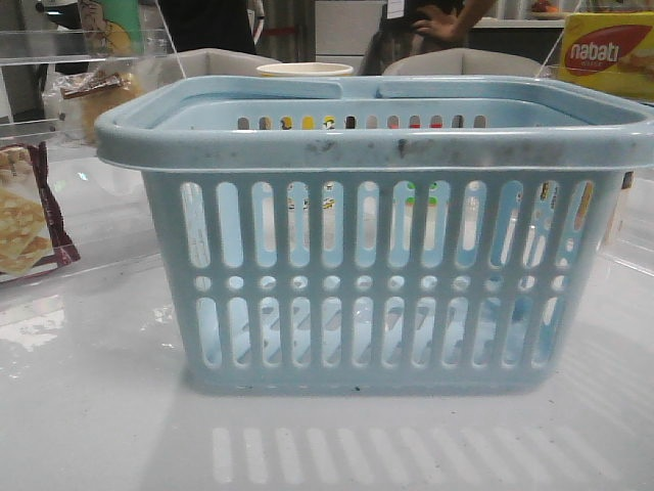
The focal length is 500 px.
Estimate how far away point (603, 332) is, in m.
0.404
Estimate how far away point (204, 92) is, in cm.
43.2
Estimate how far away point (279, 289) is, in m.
0.298
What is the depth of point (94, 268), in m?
0.511
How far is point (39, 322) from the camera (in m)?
0.422
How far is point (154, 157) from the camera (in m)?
0.242
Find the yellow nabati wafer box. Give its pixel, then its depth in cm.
(613, 51), 58.3 cm
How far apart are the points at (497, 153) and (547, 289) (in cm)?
10.3
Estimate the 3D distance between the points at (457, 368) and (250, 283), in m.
0.144
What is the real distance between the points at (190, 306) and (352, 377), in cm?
11.3
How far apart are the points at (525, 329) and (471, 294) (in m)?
0.046
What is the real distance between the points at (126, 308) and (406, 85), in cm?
31.5
